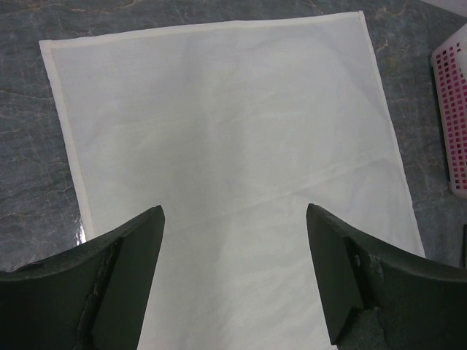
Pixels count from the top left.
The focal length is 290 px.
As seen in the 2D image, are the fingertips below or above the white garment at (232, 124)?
The fingertips appear below the white garment at (232, 124) in the 2D image.
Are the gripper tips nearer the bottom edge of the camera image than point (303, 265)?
No.
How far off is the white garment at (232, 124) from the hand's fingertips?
24.5 cm away.
